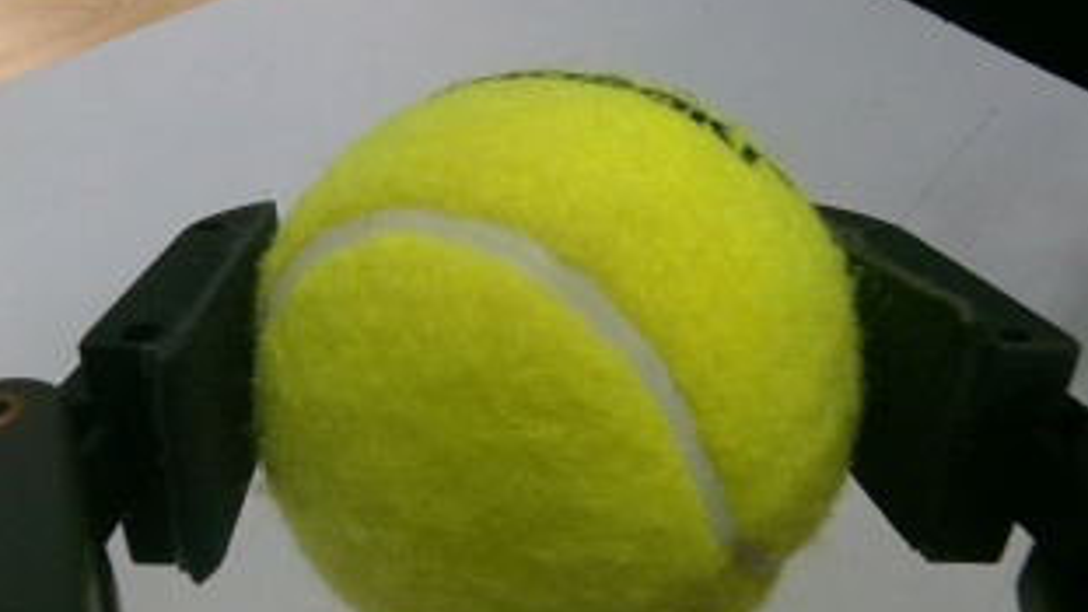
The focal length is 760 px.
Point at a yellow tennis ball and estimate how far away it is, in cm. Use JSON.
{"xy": [554, 372], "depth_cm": 6.7}
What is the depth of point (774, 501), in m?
0.07
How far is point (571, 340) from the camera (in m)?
0.07
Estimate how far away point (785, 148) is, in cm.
35.2
